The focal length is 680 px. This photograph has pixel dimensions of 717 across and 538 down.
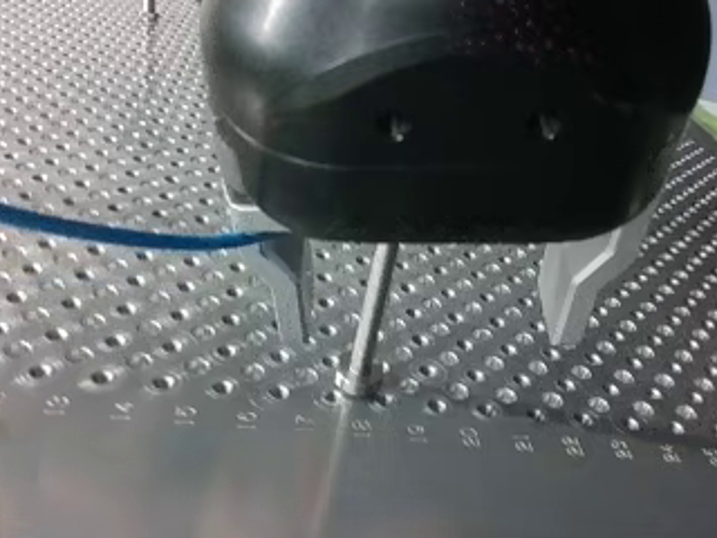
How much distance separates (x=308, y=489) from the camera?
0.701 ft

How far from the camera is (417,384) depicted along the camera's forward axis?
0.871 feet

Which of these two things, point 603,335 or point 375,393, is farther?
point 603,335

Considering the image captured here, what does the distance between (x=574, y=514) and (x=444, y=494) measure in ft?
0.150

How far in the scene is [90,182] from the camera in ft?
1.152

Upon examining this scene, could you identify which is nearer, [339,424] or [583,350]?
[339,424]

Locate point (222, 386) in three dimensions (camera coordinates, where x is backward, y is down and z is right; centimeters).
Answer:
(-24.7, 4.3, -4.9)

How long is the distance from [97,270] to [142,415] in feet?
0.285

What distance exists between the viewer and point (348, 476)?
0.221 metres

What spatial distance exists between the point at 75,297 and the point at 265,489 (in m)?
0.118

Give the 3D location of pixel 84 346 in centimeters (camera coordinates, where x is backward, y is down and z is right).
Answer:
(-25.0, 2.8, -9.9)

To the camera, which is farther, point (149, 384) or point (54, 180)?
point (54, 180)

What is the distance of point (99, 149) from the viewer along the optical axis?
1.265ft

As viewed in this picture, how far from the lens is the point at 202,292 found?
0.950ft

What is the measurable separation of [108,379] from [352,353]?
0.086 meters

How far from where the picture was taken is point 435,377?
10.64 inches

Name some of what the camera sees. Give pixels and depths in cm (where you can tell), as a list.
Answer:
- thin metal post (370, 303): 23.7 cm
- blue cable (63, 225)

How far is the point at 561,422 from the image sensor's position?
0.263 meters
